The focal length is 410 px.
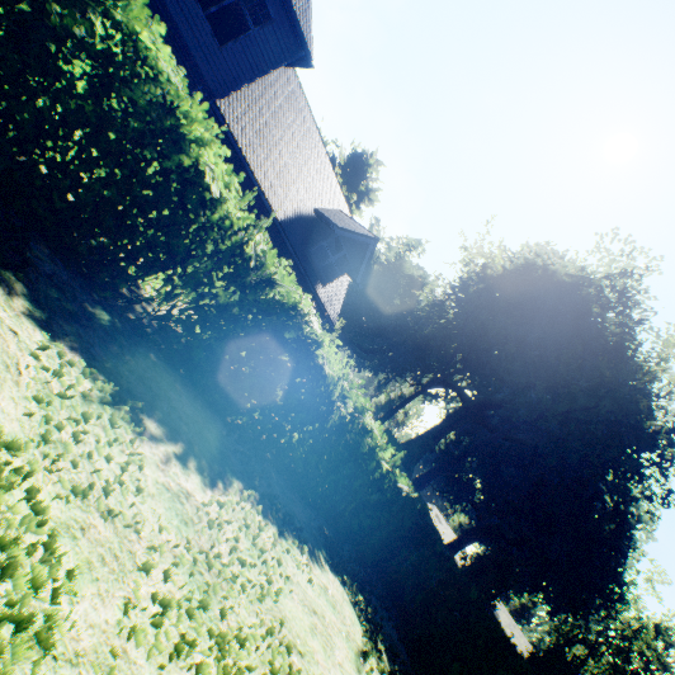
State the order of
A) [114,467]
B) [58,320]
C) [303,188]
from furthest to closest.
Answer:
1. [303,188]
2. [58,320]
3. [114,467]

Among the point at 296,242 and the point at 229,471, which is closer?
the point at 229,471

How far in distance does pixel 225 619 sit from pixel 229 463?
238 cm

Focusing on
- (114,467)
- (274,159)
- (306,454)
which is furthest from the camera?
(274,159)

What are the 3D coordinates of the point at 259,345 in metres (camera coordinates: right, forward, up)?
(-1.32, 6.88, -0.13)

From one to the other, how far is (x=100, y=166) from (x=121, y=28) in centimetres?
142

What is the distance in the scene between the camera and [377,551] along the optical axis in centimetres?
1264

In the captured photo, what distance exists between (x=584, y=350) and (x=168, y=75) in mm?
38972

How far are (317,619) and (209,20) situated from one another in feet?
90.4

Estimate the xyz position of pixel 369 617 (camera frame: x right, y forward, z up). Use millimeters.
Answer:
(691, 8932, -5967)

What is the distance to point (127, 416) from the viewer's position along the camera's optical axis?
4075mm

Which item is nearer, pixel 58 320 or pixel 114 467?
pixel 114 467

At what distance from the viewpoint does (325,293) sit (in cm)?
1898

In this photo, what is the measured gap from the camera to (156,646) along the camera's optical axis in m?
3.10

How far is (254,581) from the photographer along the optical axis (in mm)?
4863

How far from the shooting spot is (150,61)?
4.36m

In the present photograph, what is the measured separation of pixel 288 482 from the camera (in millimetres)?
9062

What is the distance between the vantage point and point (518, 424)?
30389 mm

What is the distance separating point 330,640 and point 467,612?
769 cm

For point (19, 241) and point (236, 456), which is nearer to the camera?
point (19, 241)

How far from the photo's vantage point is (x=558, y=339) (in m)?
33.8

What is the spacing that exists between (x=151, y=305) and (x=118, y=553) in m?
4.70

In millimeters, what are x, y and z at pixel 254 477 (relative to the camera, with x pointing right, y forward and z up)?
(-1376, 6806, -2307)
